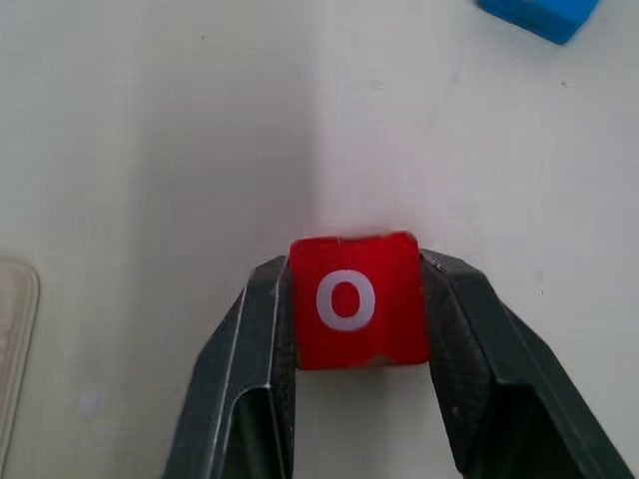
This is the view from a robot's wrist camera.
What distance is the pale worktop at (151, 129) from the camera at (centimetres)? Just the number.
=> 11.8
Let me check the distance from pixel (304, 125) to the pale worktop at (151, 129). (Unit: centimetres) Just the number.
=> 4.6
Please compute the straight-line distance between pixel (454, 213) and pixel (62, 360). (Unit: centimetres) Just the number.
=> 11.5
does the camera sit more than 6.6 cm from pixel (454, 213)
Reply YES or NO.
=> YES
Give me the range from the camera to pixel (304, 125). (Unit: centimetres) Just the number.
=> 11.6
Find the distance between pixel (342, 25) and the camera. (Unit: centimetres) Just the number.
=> 12.1
